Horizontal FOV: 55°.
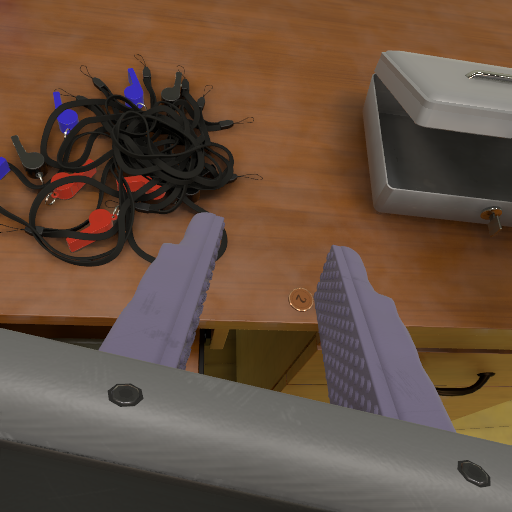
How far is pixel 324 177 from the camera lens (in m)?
0.552

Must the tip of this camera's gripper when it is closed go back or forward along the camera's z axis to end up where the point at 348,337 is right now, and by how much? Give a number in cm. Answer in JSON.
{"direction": "back", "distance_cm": 5.5}

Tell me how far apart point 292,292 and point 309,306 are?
0.021 metres

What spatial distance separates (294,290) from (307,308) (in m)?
0.022

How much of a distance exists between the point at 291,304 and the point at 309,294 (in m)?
0.022

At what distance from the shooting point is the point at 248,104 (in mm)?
587

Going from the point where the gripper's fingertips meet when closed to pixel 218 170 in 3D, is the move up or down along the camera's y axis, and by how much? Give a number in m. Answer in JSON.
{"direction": "up", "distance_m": 0.090}

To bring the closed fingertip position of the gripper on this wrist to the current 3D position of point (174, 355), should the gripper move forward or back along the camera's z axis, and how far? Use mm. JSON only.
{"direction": "back", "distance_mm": 89}

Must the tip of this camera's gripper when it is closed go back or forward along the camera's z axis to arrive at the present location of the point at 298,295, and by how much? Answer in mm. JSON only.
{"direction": "forward", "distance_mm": 289}

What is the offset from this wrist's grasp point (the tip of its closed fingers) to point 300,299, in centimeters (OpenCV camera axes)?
(3.7, 4.1, 28.7)

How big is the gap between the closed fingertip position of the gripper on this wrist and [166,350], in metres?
0.093

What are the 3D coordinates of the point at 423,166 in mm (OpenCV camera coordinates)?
(198, -106, 579)

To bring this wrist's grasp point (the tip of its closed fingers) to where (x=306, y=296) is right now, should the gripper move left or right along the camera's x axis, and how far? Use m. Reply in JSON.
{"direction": "right", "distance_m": 0.044}

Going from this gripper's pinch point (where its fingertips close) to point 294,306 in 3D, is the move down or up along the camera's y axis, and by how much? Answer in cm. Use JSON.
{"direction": "down", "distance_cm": 4.7}

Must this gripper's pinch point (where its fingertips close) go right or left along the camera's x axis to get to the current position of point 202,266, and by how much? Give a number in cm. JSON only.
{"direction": "left", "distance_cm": 2.0}

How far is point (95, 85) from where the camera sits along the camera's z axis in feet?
1.831

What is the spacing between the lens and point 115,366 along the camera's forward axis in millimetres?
72

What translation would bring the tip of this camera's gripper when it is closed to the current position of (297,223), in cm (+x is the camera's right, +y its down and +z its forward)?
(3.8, -3.6, 33.1)

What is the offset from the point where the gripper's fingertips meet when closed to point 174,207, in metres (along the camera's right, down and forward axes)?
(-0.086, -0.049, 0.300)

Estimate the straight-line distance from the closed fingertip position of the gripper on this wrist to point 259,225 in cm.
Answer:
32.4
